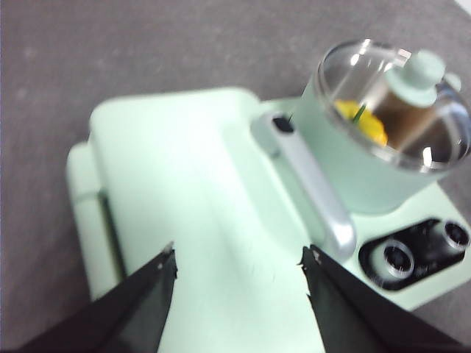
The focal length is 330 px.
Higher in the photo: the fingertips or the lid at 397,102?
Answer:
The lid at 397,102
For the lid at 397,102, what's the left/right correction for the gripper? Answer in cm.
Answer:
Right by 14.0 centimeters
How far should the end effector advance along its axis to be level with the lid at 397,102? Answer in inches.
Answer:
7.5 inches
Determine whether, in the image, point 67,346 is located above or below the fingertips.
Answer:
Below
